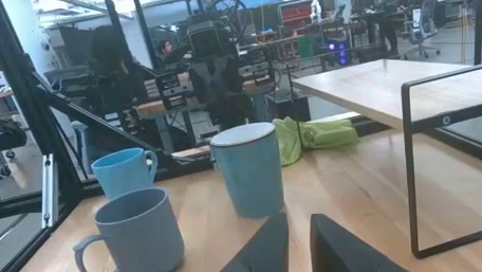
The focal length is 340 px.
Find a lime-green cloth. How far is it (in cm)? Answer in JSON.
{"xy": [322, 133], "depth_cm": 70.5}
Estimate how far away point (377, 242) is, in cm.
38.7
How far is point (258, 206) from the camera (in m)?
0.490
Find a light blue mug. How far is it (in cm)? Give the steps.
Pixel: (123, 174)
Edges: (98, 180), (158, 162)
Apparent size = √((158 − 98)² + (180 − 162)²) = 63 px
True size ≈ 11.2 cm
Distance = focal length × true size / apparent size = 340 × 11.2 / 63 = 60.4 cm
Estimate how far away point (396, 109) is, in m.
0.341
